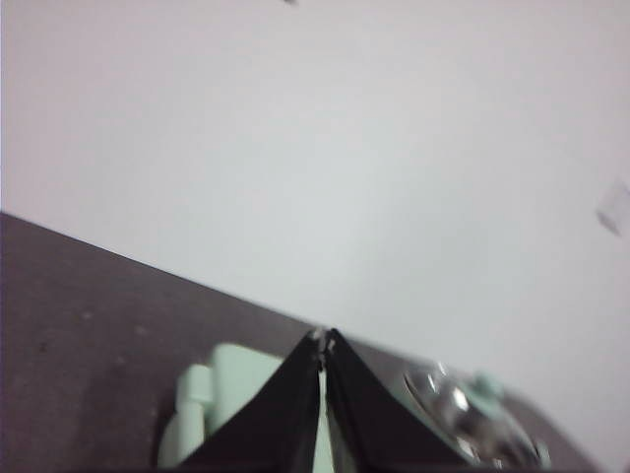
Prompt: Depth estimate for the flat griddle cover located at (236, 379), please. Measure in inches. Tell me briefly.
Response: 16.0 inches or so.

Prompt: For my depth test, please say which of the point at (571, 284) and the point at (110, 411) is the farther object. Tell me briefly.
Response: Probably the point at (571, 284).

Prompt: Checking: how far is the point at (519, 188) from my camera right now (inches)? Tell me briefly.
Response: I'd say 34.9 inches.

